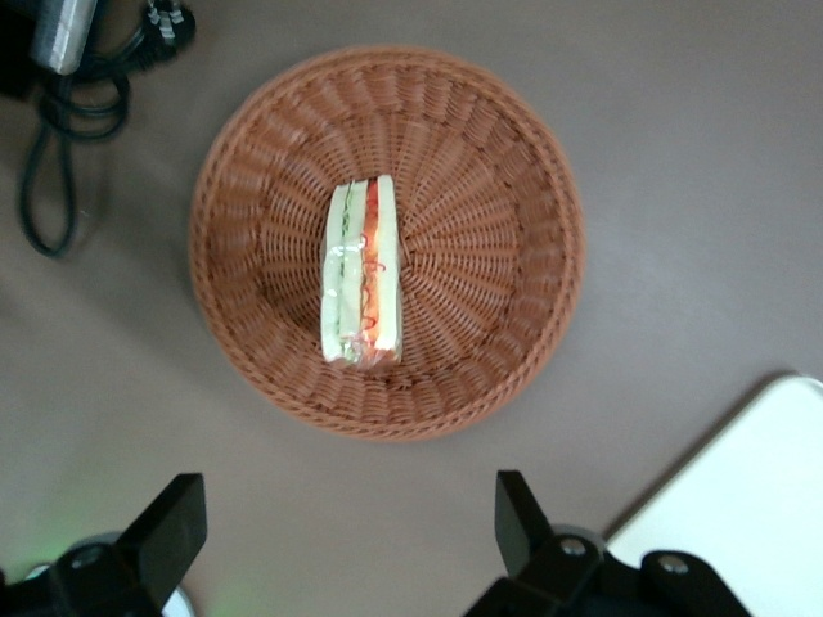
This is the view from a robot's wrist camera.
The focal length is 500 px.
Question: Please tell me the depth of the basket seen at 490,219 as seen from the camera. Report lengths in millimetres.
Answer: 402 millimetres

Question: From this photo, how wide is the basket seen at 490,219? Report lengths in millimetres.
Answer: 290 millimetres

